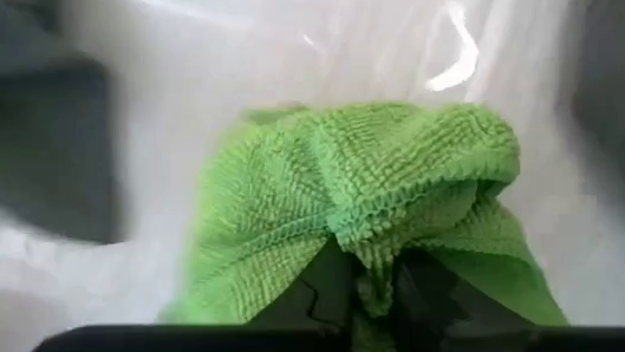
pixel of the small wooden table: Can't see any small wooden table
the lime green towel at (371, 246) z-depth (centimetres): 8.9
